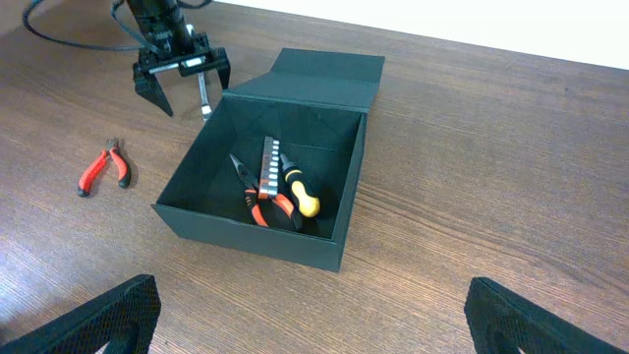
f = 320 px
What's the camera depth reading for the surface at column 441, row 318? Tell me briefly. -> Roughly 0.325 m from the viewpoint.
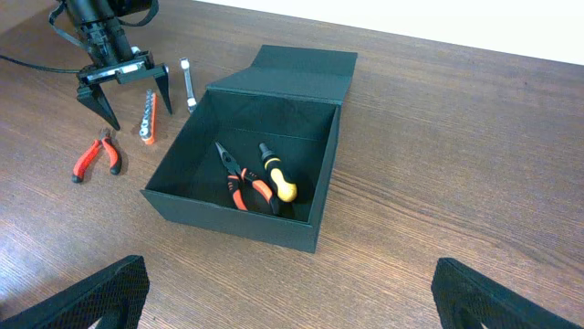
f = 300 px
What's the camera depth reading for the surface at column 524, row 81? Tell me briefly. -> Roughly 0.518 m from the viewpoint.
